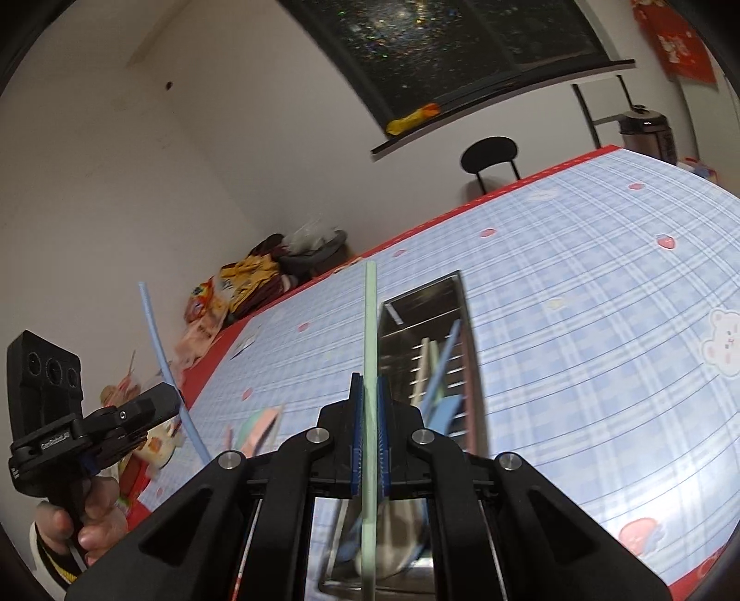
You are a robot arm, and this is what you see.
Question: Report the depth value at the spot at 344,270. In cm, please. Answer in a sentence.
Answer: The estimated depth of the spot at 344,270 from the camera is 63.3 cm.

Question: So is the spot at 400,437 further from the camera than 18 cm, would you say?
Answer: no

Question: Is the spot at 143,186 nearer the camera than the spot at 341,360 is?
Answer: no

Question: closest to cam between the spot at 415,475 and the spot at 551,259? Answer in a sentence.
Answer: The spot at 415,475 and the spot at 551,259 differ in depth, and the closer of them is the spot at 415,475.

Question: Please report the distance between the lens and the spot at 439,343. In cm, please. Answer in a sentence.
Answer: The spot at 439,343 has a depth from the camera of 27.7 cm.

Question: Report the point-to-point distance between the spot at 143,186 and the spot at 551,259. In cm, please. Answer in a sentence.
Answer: The Euclidean distance from the spot at 143,186 to the spot at 551,259 measures 140.7 cm.

